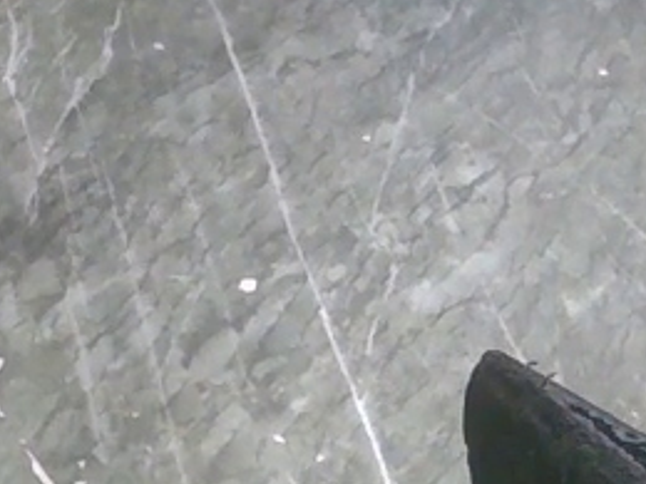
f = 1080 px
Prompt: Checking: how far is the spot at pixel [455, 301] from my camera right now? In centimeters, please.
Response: 48 cm.

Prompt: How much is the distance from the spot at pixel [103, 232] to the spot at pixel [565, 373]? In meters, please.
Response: 0.21 m.

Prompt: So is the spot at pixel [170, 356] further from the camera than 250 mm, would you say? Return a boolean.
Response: True

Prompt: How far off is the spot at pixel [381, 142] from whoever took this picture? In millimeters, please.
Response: 510 mm.

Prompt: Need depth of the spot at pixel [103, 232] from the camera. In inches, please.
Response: 18 in.

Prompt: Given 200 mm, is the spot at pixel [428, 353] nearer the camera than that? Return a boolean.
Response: False

